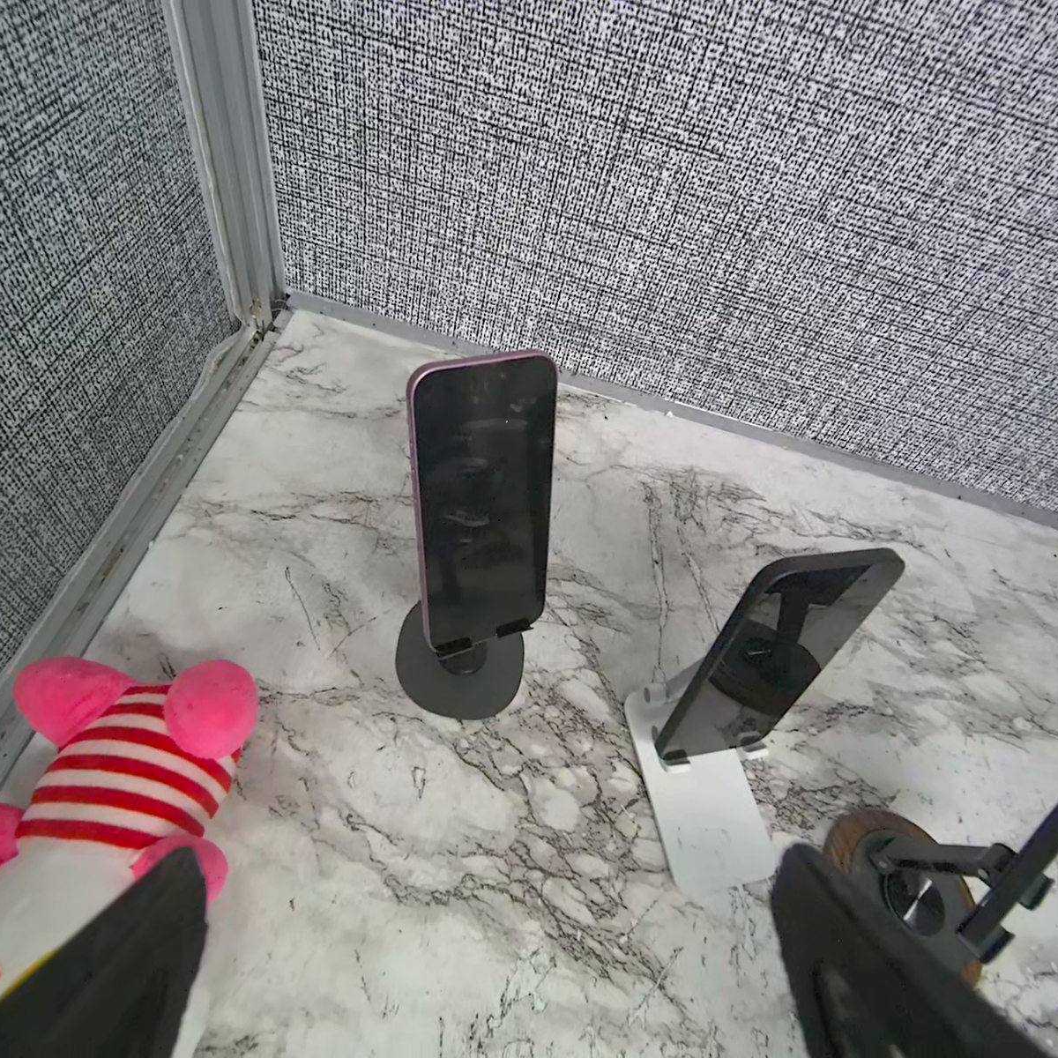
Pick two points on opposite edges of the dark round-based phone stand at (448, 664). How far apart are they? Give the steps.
Physical span ≈ 8.2 cm
Edge pixels: (395, 649), (518, 685)
Span in the image = sqrt((518 - 395)^2 + (685 - 649)^2) = 128 px
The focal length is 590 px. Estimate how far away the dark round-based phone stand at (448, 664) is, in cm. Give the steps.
Distance from the camera = focal length * physical span / span in the image = 590 * 8.2 / 128 = 37.8 cm
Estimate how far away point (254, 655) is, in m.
0.364
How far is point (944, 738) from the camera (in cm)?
41.2
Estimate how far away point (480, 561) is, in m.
0.304
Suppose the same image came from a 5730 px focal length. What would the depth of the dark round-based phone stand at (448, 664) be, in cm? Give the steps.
Distance from the camera = focal length * physical span / span in the image = 5730 * 8.2 / 128 = 367.1 cm
